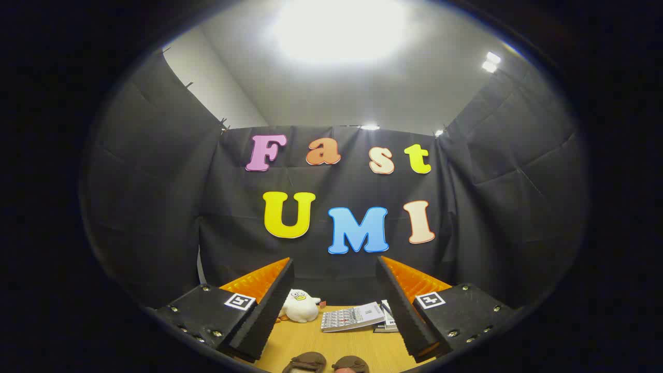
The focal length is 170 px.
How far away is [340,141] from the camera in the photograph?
1169 mm

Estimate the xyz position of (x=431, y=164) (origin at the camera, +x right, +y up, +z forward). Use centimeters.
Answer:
(70.0, 24.2, 110.2)

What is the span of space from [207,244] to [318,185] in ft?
2.938

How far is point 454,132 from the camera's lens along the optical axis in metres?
0.936

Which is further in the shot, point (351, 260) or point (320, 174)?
point (320, 174)

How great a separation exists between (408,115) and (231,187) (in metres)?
2.719

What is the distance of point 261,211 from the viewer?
97.3 cm

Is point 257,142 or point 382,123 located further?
point 382,123

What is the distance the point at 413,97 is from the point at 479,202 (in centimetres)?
215.0

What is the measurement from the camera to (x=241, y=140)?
3.614 ft

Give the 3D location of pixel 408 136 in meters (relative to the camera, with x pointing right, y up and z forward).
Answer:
(0.582, 0.524, 1.216)

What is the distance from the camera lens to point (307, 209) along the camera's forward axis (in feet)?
3.247

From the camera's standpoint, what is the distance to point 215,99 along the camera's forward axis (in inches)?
52.38

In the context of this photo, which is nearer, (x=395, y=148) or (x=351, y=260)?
(x=351, y=260)

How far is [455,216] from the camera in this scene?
858 mm

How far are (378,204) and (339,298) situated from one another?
0.684 meters

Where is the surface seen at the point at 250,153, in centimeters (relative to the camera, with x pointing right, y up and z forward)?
(-62.8, 33.8, 110.9)

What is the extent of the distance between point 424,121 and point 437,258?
2588 millimetres

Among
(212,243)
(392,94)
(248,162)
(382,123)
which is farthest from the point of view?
(382,123)

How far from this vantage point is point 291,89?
1991mm

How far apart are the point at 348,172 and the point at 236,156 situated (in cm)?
82.1

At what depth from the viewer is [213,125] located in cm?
95.0

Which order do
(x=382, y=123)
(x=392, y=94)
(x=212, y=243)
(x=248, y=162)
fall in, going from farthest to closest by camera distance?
(x=382, y=123) > (x=392, y=94) > (x=248, y=162) > (x=212, y=243)
